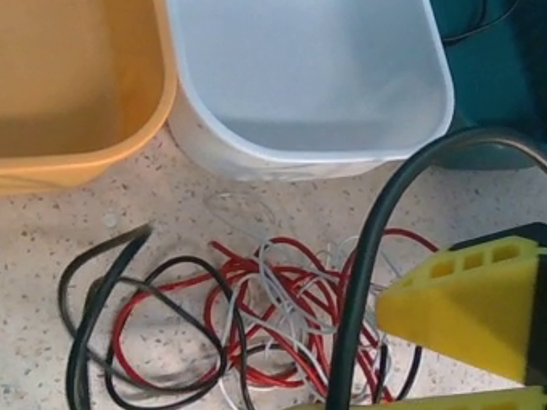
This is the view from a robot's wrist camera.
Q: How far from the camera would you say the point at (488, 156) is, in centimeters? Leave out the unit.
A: 39
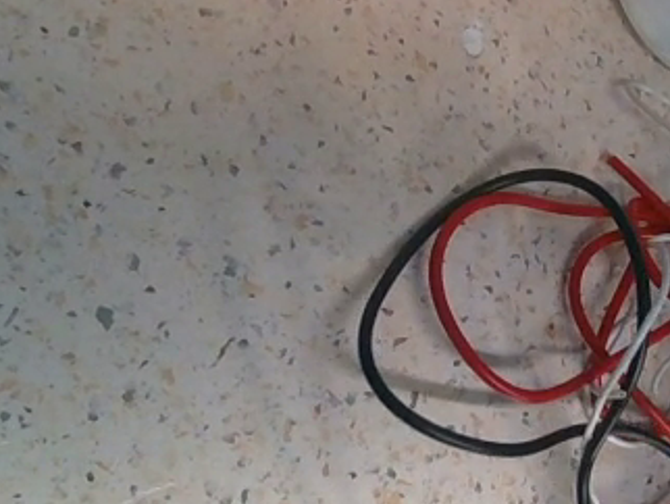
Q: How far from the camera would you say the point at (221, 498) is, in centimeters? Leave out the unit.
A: 17
